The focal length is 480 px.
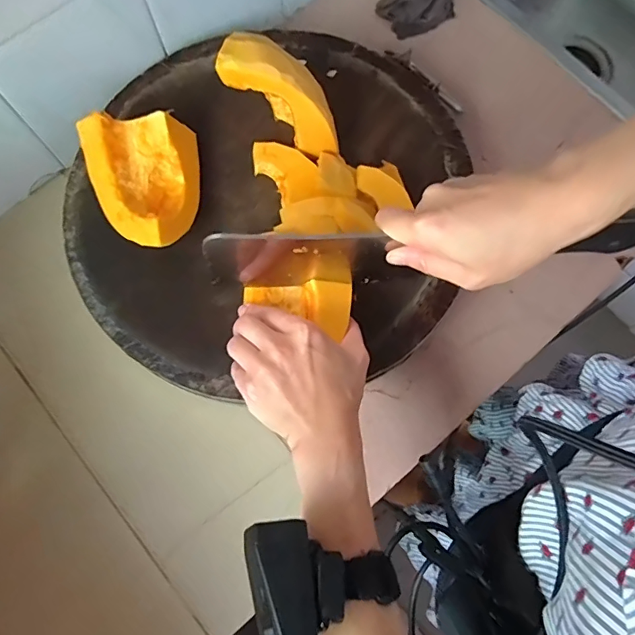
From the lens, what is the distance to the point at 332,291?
1.234 ft

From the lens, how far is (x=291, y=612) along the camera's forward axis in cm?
24.0

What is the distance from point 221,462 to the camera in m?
0.529

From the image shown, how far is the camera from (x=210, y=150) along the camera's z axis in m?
0.466

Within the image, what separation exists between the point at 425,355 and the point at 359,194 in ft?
0.548

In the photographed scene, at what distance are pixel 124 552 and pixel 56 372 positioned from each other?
19.1 cm

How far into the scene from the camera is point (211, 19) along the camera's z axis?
0.500m

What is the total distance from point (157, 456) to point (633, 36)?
2.940 ft

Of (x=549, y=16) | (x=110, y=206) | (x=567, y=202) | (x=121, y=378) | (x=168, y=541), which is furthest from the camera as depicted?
(x=549, y=16)

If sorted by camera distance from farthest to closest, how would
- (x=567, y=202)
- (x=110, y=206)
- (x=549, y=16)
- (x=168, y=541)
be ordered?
(x=549, y=16) > (x=168, y=541) > (x=110, y=206) > (x=567, y=202)

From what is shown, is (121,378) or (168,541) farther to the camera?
(121,378)

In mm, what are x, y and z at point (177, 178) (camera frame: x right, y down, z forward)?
(-124, -123, 424)

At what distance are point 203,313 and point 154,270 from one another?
0.061 metres

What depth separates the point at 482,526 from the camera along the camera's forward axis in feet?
1.380

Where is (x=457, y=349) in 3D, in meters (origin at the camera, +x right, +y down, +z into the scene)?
(0.137, 0.032, 0.469)

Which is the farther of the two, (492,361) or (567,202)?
(492,361)

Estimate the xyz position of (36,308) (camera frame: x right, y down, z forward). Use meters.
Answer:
(-0.297, -0.010, 0.500)

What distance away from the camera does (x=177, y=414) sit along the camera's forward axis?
539 mm

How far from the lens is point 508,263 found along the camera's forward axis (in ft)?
0.923

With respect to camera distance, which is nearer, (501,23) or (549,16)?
(501,23)

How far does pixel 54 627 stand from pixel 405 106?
0.570 meters

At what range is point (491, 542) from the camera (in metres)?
0.357

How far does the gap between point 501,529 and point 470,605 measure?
0.192 ft
